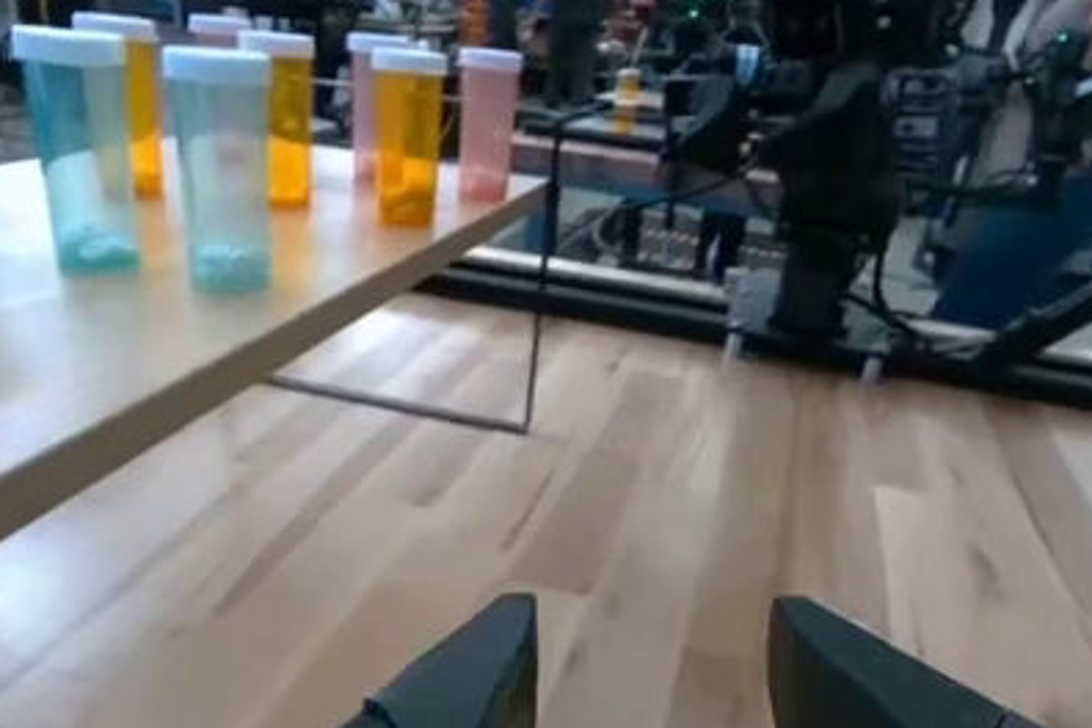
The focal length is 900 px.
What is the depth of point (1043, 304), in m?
0.66
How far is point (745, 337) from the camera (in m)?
0.69
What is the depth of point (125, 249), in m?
0.26
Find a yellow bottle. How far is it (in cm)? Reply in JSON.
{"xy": [290, 177], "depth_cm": 34.8}
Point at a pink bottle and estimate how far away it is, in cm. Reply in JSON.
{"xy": [486, 64], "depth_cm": 38.0}
